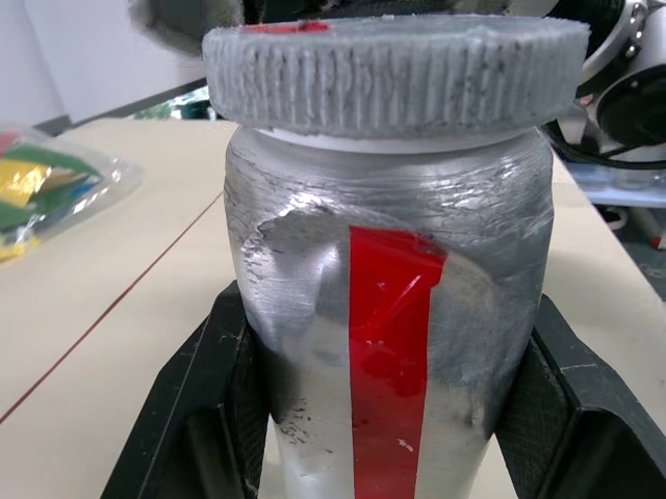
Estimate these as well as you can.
Between pixel (42, 233) and pixel (602, 112), the one closer to the camera is pixel (602, 112).
Pixel (352, 426) has a depth from the camera of 6.7 cm.
The estimated depth of pixel (103, 334) from the camera is 25.5 cm.
The distance from the camera to pixel (629, 295) is 26.8 cm.
